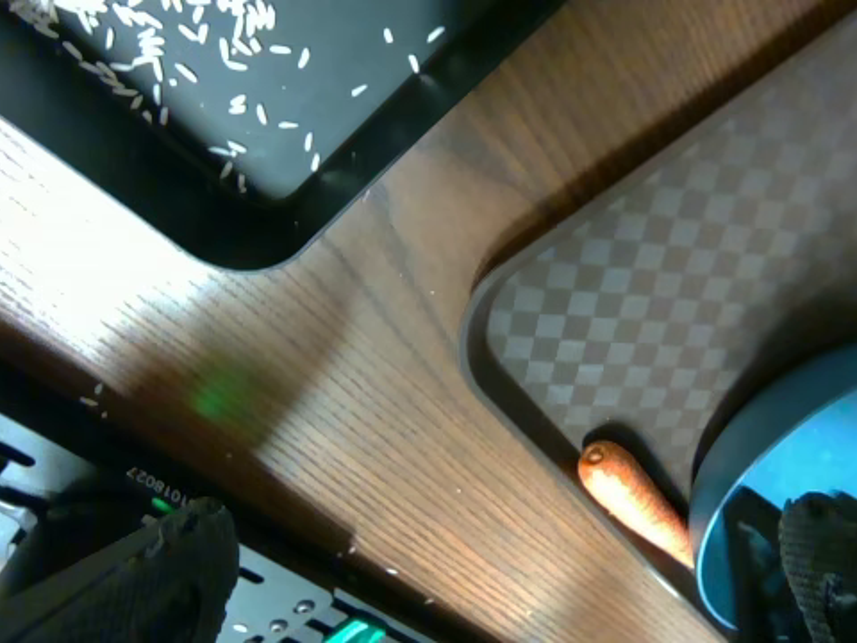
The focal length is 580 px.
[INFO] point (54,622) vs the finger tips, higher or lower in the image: Lower
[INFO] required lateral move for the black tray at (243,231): Left
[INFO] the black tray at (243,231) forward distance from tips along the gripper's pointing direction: 4.8 inches
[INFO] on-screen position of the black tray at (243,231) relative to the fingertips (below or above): Above
